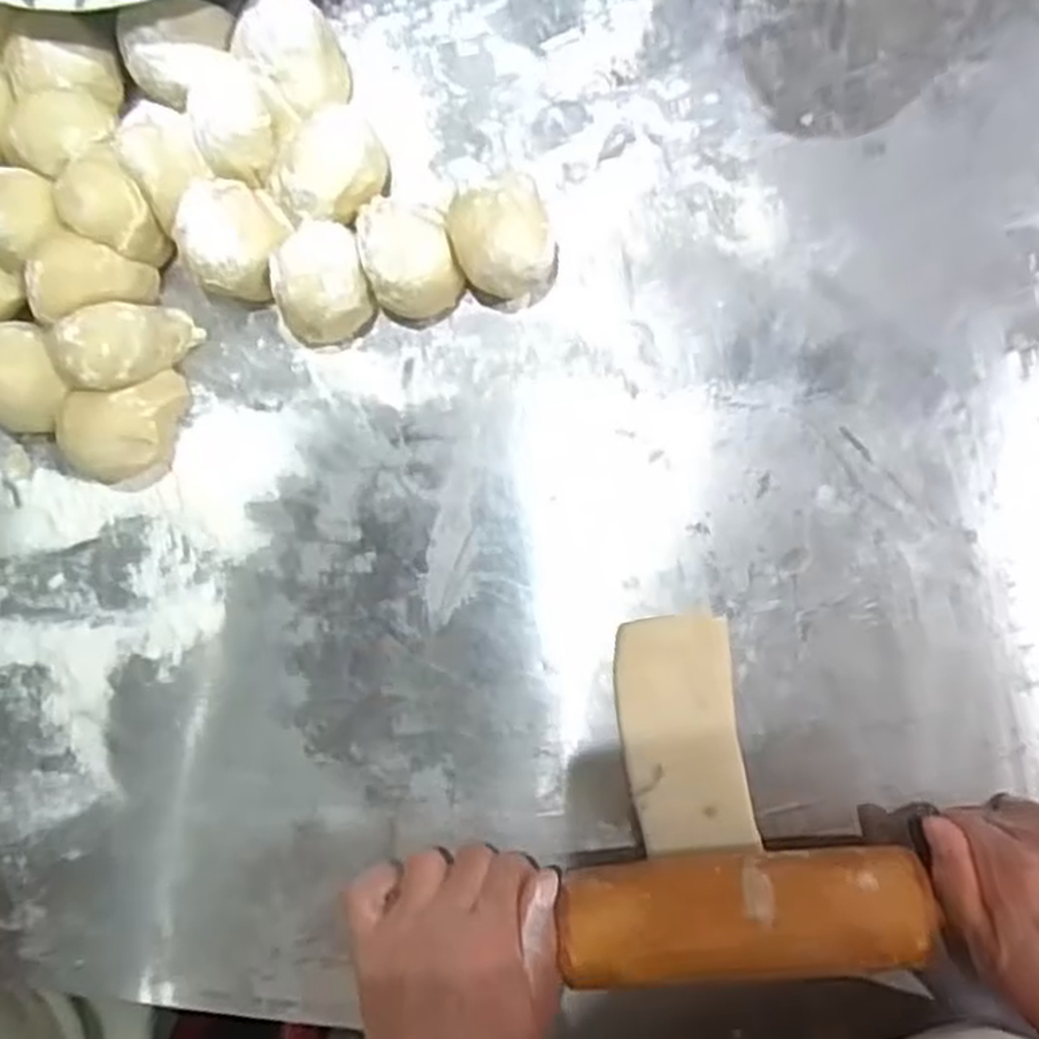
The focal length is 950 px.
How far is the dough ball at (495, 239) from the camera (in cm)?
47.6
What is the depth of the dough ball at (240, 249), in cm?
48.3
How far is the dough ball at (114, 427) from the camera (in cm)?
49.4
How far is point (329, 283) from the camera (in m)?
0.459
